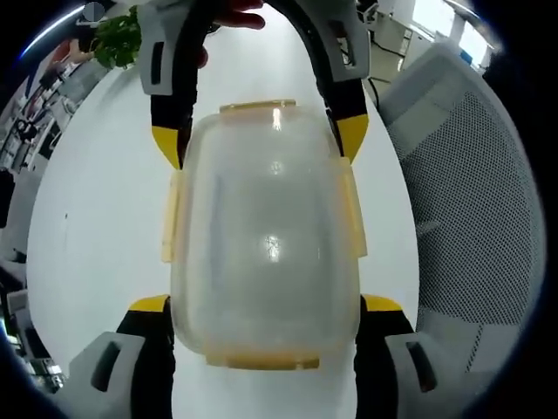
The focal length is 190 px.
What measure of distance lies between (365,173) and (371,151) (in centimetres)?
3.7

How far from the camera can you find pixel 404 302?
0.14 meters

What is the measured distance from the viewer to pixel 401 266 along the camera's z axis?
151mm

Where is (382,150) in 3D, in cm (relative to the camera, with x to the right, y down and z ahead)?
(13.9, -7.8, 19.8)

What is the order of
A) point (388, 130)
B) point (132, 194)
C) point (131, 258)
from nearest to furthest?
point (131, 258), point (132, 194), point (388, 130)

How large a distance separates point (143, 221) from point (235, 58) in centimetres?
37.8

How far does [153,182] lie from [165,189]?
0.087 ft

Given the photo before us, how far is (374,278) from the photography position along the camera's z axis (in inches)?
5.93

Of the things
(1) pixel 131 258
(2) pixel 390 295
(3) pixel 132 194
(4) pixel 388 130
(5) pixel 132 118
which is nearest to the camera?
(2) pixel 390 295

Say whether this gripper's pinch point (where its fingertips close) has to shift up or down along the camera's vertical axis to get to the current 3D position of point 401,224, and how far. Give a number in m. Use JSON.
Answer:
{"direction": "up", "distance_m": 0.036}

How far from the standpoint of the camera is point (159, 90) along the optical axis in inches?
2.92

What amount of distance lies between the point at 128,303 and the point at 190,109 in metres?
0.23

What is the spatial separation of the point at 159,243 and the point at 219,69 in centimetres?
35.0

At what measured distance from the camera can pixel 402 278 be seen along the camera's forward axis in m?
0.15

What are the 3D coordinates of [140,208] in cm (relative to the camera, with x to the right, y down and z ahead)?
(-17.1, -0.4, 19.3)

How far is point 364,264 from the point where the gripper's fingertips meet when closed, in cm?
9.4

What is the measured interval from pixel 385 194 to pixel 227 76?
330mm

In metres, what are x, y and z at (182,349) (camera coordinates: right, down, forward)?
(-0.096, 0.146, 0.137)

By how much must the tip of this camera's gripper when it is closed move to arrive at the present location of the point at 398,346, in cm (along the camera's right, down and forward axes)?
(5.5, 0.6, -7.6)

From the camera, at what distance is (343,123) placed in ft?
0.31

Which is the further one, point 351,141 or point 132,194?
point 132,194

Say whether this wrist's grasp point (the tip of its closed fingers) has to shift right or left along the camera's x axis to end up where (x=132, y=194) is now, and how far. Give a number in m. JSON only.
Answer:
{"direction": "left", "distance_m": 0.193}

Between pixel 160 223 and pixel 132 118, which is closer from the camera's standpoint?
pixel 160 223

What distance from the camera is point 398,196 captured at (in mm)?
175

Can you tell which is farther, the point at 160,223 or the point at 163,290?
the point at 160,223

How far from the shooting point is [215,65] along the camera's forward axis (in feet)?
0.98

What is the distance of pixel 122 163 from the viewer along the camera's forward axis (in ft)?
0.74
